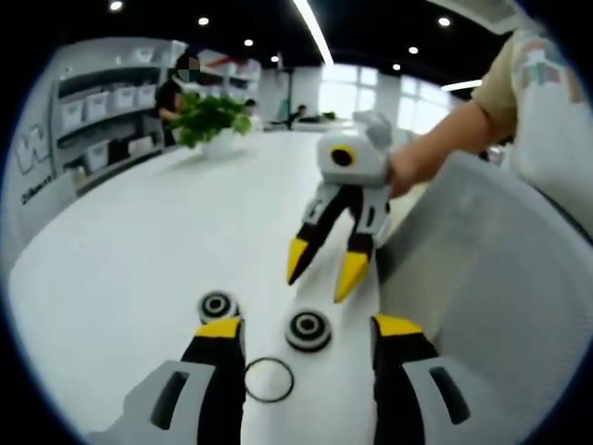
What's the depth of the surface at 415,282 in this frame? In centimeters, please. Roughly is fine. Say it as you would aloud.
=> twenty-one centimetres
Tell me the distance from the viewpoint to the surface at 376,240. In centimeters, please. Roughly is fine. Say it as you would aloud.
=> eighteen centimetres
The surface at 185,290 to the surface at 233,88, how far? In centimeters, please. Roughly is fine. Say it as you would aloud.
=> three hundred ninety-nine centimetres
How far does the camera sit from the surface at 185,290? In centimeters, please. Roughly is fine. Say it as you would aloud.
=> twenty centimetres
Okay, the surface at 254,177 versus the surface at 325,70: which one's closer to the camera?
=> the surface at 254,177
